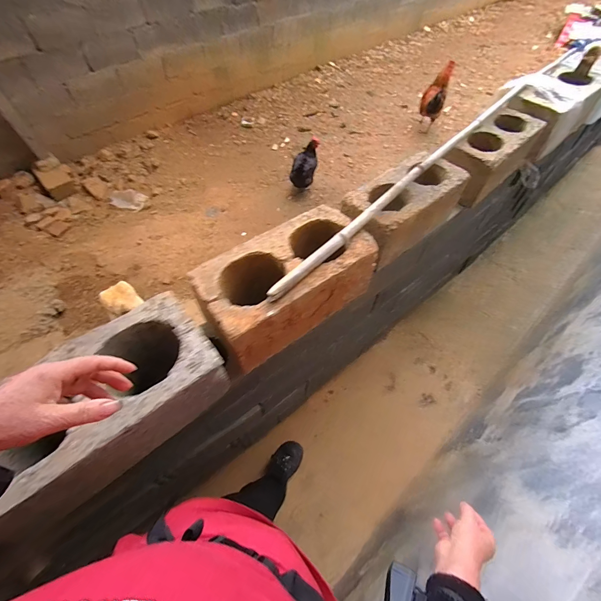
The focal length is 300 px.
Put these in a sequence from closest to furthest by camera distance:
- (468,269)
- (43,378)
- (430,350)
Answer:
(43,378) < (430,350) < (468,269)

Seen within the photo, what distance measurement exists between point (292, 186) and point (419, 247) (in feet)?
6.301

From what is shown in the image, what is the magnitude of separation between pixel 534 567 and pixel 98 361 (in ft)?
2.360

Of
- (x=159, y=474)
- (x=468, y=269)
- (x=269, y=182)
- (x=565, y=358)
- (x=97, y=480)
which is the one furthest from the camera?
(x=269, y=182)

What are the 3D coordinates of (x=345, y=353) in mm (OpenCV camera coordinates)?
(188, 217, 1260)

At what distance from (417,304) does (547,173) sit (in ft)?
3.411

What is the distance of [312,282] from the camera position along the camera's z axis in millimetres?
581

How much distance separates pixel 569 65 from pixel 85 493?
1.905 m

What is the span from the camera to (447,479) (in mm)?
978

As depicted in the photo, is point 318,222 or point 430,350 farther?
point 430,350

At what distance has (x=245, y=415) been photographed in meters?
0.926

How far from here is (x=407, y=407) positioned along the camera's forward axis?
4.626 feet

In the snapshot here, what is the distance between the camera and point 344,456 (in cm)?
130.4

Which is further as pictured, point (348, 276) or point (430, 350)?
point (430, 350)

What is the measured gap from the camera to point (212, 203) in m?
2.490

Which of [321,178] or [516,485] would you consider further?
[321,178]

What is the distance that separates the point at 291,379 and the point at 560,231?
2.112 m

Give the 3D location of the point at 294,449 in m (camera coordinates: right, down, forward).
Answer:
(-0.021, 0.583, 1.197)

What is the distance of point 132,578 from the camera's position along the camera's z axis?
217 mm

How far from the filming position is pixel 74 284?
2012mm

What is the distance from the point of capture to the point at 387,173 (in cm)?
80.7

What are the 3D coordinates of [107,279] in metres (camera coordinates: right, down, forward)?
(-1.303, -0.141, 2.040)

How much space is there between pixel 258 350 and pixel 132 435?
24.5 centimetres
